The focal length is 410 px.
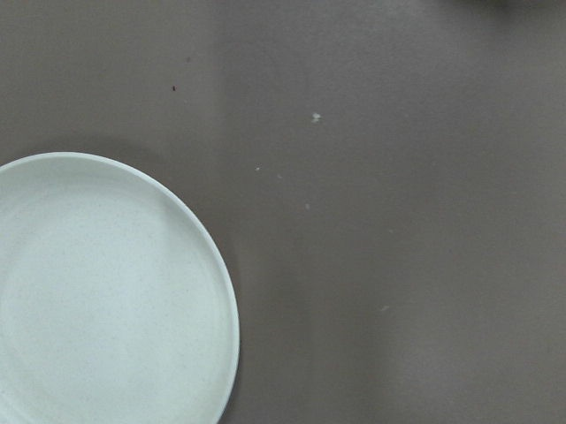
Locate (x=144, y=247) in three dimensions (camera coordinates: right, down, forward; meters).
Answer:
(-0.085, 0.023, 0.249)

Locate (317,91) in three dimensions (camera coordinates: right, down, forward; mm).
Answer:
(21, -71, 244)

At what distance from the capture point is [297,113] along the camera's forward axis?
0.245 m

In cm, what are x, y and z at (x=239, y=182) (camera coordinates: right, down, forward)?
(-2.7, -1.7, 24.9)

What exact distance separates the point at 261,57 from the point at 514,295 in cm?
20.4

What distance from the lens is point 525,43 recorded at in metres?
0.230

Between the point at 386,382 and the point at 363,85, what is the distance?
0.582ft

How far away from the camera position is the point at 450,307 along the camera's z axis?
238 mm

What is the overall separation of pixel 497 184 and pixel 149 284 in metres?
0.214

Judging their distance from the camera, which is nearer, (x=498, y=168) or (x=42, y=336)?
(x=498, y=168)

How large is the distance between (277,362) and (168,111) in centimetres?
16.8

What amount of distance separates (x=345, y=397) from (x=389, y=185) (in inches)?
5.12

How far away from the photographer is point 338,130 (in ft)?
0.796

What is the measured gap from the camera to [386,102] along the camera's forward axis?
0.239m

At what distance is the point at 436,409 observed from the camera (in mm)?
240

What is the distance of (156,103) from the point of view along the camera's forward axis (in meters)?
0.253

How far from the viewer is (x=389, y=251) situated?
0.791ft

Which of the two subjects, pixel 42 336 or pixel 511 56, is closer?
pixel 511 56

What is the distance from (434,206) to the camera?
0.238 m

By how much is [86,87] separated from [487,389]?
304mm
